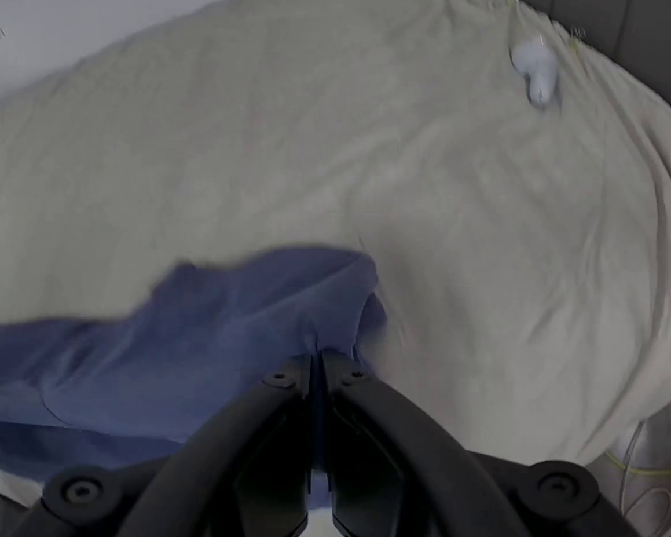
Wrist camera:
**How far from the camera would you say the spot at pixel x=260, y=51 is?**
439 millimeters

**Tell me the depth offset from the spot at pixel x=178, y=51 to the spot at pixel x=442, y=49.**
-139 millimeters

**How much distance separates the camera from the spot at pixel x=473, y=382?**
201 millimeters

